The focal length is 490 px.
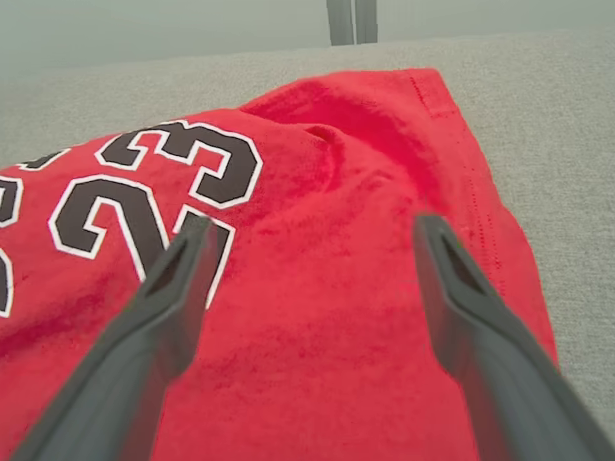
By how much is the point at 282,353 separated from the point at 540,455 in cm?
15.5

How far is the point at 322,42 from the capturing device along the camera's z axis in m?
0.767

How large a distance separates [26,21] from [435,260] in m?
0.931

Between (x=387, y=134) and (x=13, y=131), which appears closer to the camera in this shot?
(x=387, y=134)

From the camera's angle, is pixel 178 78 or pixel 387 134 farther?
pixel 178 78

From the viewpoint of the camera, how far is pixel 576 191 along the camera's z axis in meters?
0.266

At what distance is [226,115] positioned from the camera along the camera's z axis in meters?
0.269

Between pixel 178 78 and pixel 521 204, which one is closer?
pixel 521 204

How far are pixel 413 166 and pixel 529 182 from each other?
0.065 m

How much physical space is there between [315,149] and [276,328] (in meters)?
0.108

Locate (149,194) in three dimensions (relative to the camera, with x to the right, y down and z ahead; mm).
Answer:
(-75, -17, 233)

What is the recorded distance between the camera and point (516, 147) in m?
0.298

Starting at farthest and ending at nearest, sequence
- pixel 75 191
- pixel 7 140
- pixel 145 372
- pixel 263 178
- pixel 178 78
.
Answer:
pixel 178 78
pixel 7 140
pixel 263 178
pixel 75 191
pixel 145 372

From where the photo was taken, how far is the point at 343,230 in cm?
24.5

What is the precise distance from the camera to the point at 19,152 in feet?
1.199

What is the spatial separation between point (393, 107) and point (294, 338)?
0.157 m

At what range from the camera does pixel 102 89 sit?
44.2cm

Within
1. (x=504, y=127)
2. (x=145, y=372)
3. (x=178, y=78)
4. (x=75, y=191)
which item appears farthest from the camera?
(x=178, y=78)

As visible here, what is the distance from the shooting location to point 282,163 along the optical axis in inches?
10.50

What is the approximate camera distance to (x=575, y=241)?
0.243 m

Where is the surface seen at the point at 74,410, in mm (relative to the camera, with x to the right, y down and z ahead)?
(-31, 24, 66)

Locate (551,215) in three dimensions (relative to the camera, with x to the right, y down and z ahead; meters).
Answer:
(0.125, -0.008, 0.255)

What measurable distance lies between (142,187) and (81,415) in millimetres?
181
